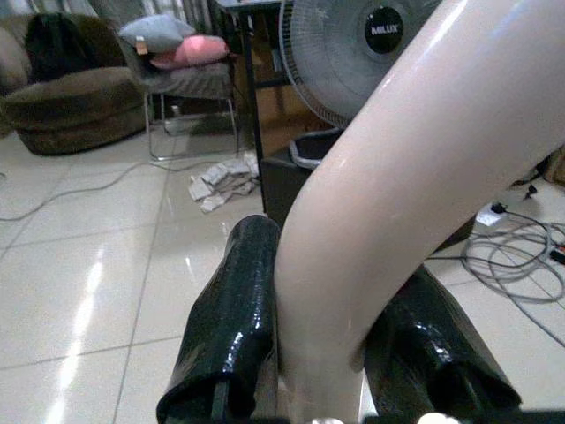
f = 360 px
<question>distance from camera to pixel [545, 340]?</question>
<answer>Around 0.806 m</answer>
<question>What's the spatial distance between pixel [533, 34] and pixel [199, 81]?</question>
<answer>Around 1.591 m</answer>
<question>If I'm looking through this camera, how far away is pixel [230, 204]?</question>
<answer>Around 1.336 m</answer>
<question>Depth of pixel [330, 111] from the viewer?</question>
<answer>Around 0.840 m</answer>
